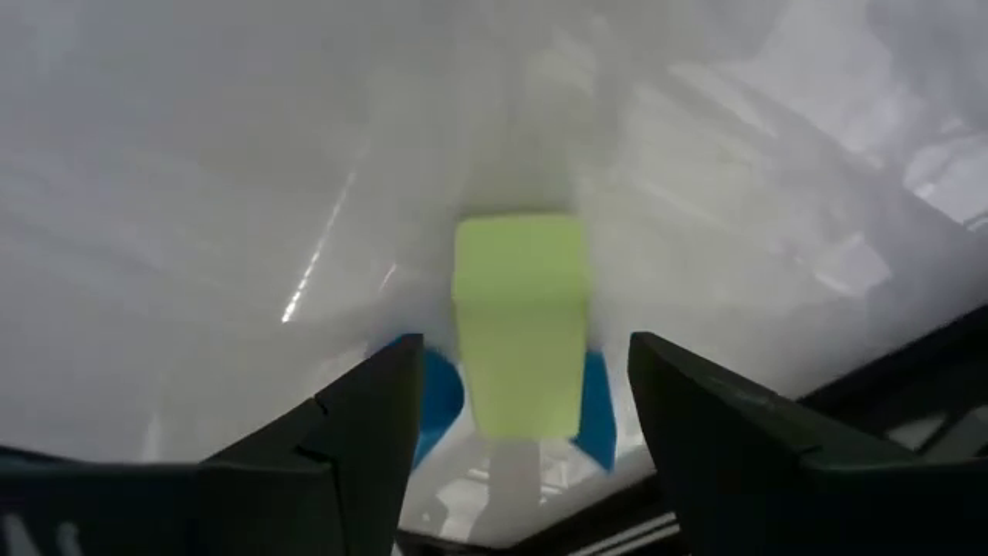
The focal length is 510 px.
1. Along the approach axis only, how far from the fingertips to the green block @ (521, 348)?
It's 7 millimeters.
